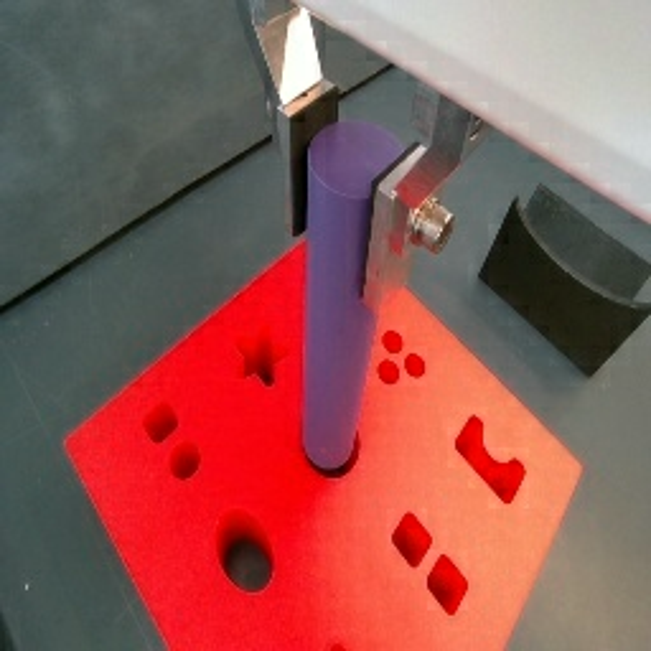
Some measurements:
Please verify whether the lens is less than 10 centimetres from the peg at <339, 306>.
no
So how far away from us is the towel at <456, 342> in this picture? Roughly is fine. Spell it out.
not in the image
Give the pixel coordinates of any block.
<331, 548>
